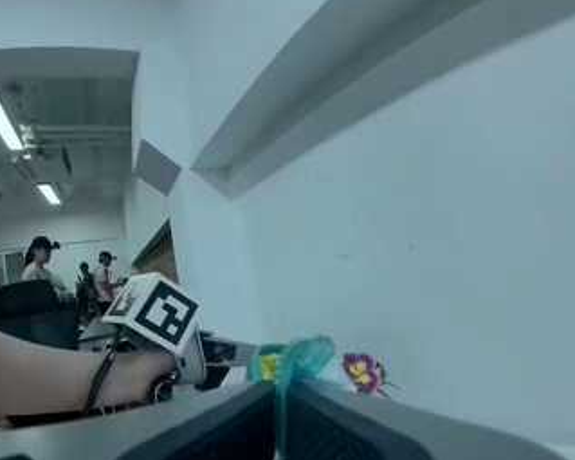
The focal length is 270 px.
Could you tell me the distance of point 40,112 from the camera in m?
2.544

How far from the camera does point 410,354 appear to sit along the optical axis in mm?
499

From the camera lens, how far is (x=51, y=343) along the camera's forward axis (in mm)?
1074

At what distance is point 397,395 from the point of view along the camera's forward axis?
52.0cm

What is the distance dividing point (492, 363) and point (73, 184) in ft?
20.591

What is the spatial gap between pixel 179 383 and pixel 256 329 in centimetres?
84.1

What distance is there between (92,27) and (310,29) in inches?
50.67

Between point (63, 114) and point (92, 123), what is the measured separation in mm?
408

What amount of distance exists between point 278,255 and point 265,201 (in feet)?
0.619

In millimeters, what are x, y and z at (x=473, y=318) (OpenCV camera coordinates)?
(317, 146, 399)

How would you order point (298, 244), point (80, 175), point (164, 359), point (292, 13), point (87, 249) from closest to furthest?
point (164, 359), point (292, 13), point (298, 244), point (80, 175), point (87, 249)

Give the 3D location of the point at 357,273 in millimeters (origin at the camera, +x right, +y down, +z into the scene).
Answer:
(162, 99, 610)

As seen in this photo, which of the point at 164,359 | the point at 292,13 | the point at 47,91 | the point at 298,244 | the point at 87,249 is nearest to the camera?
the point at 164,359

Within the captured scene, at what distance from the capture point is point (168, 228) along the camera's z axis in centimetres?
202.1

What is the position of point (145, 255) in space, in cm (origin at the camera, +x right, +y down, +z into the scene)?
(-213.2, 36.4, 377.4)

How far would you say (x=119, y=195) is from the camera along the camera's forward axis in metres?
5.500

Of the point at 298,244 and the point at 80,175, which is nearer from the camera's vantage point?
the point at 298,244

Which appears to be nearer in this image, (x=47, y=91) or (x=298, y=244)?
(x=298, y=244)

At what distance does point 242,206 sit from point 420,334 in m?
0.788

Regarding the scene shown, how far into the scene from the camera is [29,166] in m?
3.004

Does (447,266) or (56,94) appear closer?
(447,266)

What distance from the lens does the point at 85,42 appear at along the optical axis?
97.7 cm

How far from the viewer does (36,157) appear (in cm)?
286.1
